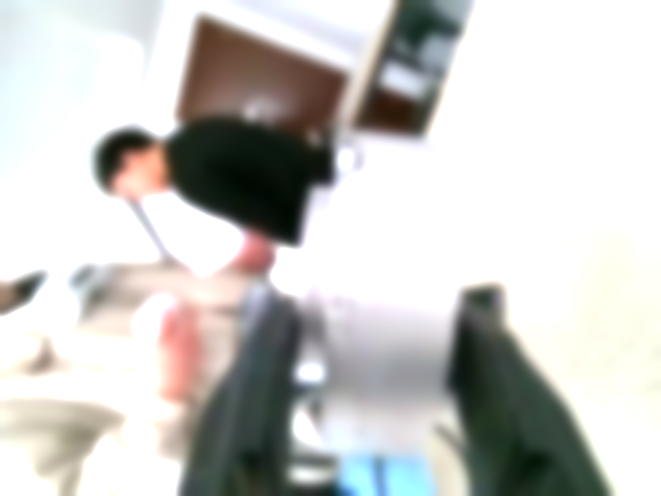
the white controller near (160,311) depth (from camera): 553 millimeters.
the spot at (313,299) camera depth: 87 millimeters.
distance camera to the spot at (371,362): 83 millimeters.
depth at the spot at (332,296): 81 millimeters.
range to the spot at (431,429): 88 millimeters.
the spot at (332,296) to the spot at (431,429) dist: 37 millimeters.
